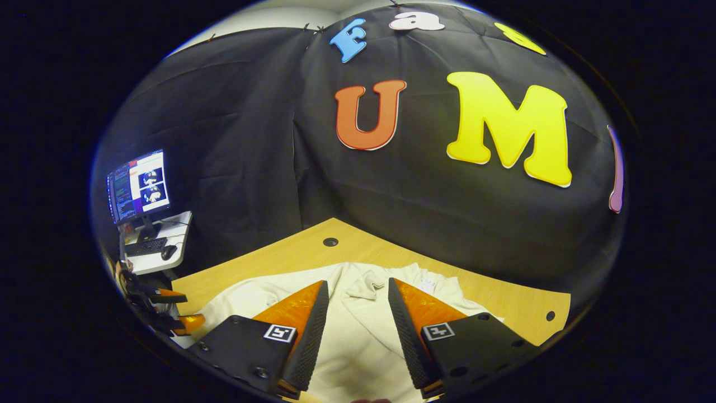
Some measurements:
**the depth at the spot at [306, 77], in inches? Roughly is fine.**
27

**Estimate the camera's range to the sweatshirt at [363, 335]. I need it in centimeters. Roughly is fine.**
26

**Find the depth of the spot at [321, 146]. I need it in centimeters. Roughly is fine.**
75

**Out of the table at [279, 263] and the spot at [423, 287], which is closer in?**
spot at [423, 287]

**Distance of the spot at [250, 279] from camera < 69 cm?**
Yes

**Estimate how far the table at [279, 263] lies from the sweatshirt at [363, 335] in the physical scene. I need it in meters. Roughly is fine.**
0.36

